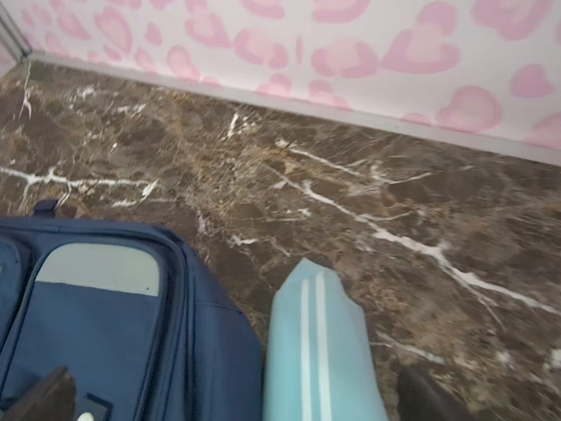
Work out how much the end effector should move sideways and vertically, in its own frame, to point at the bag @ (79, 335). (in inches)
4.5 inches to the left, then 5.3 inches down

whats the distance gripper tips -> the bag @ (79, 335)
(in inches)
8.3 inches

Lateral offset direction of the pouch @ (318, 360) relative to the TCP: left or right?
right

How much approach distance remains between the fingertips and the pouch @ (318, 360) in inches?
3.1 inches

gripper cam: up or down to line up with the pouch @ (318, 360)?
down

